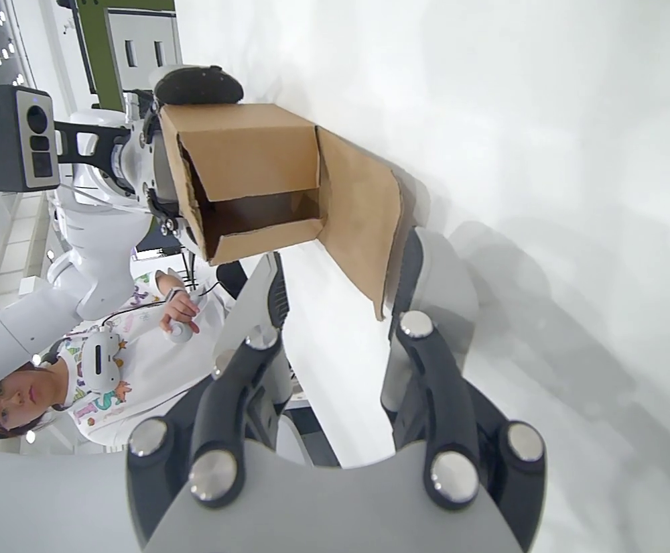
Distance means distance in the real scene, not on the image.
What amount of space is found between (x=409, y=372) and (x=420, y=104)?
93mm

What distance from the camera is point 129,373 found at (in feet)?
2.88

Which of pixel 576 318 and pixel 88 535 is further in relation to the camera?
pixel 88 535

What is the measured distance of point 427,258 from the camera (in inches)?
3.79

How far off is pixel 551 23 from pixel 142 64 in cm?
166.8

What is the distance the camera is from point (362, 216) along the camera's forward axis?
0.514ft

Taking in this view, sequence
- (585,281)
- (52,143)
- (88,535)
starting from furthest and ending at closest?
(88,535), (52,143), (585,281)

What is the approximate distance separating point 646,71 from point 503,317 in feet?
0.25

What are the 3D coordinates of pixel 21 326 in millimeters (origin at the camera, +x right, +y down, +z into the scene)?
(-476, 77, 485)

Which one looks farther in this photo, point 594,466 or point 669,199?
point 594,466

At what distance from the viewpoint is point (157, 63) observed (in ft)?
4.11

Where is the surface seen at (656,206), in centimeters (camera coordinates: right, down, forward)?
(6.9, -1.5, 6.0)

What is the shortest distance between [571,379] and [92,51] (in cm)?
102.4

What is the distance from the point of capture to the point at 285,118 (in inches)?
7.50

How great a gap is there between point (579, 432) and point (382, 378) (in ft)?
0.41

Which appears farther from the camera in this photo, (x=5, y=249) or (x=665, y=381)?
(x=5, y=249)

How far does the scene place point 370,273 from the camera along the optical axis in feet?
0.53

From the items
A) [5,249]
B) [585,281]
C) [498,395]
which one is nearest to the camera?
[585,281]

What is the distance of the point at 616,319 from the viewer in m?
0.07

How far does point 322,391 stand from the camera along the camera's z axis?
1.109 ft

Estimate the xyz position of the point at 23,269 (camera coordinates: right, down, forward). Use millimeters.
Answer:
(-4588, -101, 4649)

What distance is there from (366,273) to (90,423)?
100.7 centimetres

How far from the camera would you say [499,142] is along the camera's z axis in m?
0.09
